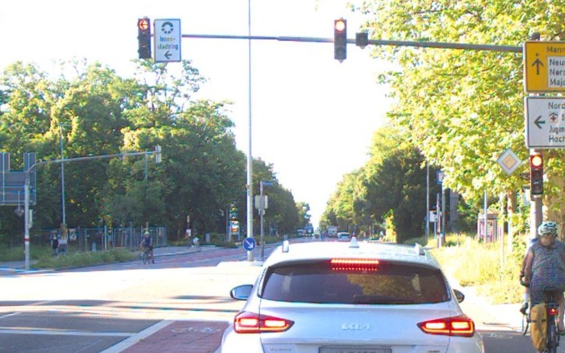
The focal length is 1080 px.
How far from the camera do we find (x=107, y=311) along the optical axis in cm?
2180

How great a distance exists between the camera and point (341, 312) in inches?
263

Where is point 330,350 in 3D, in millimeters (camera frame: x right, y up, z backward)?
(294, -1023, -6634)

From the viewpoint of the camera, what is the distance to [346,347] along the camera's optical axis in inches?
261

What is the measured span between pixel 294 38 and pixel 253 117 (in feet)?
85.4

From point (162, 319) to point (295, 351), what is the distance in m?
13.4

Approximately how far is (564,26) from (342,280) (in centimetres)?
1959

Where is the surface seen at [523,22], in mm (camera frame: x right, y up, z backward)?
(5299, 3236, -23669)

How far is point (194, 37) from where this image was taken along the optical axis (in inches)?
932

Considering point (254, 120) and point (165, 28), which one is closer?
point (165, 28)

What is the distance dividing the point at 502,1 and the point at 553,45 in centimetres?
189

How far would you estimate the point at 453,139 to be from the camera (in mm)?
25638

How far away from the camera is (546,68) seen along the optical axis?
2266 cm

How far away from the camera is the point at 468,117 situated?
25.1 m

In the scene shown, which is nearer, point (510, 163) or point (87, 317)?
point (87, 317)

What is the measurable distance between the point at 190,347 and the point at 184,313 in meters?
6.47

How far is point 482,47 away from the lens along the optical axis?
2305cm

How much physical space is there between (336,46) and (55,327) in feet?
27.6

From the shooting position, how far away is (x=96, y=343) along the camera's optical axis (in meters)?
15.5

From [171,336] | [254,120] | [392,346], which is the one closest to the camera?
[392,346]

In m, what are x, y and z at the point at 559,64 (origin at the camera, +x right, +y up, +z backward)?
(5.86, 2.28, -22.71)

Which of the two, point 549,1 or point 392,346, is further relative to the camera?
point 549,1

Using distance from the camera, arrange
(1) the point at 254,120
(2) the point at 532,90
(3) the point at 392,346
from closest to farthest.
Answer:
(3) the point at 392,346, (2) the point at 532,90, (1) the point at 254,120
